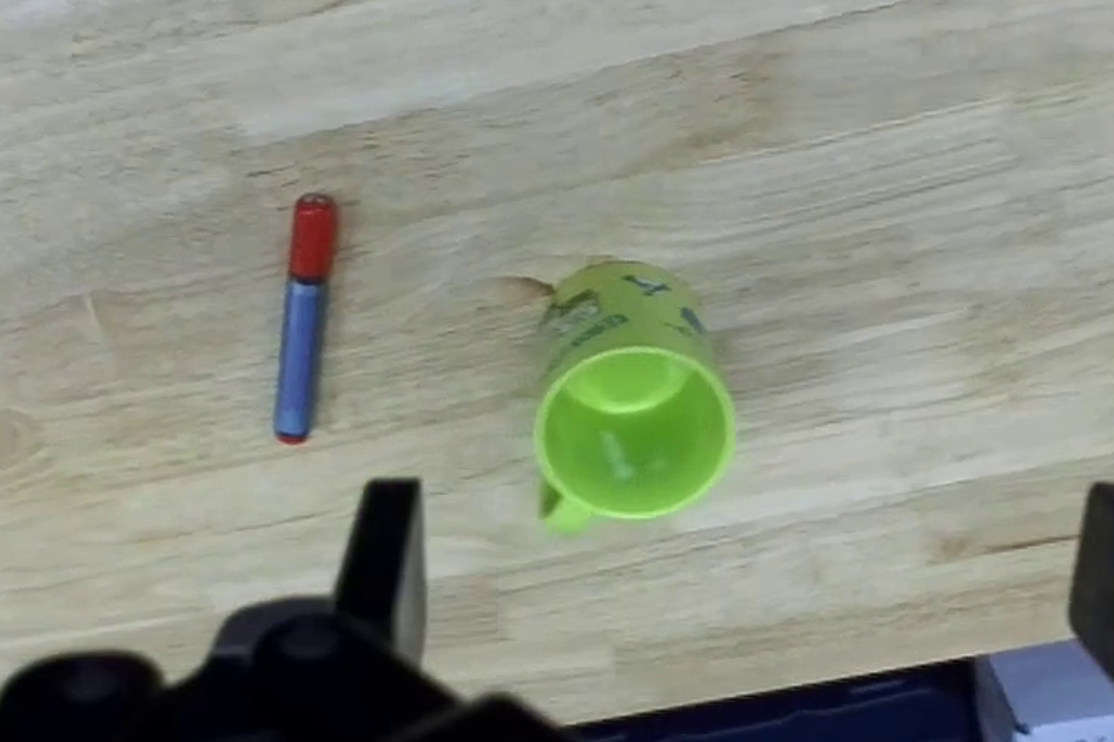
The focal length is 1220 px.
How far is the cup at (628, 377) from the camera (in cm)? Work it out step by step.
Physical size ≈ 12.0 cm
Endpoints: (618, 262), (641, 519)
Apparent size = sqrt((641 - 618)^2 + (519 - 262)^2) = 258 px
Depth = focal length * physical size / apparent size = 1220 * 12.0 / 258 = 56.7 cm
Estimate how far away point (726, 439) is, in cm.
51.8
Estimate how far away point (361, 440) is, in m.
0.63
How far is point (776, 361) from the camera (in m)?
0.61
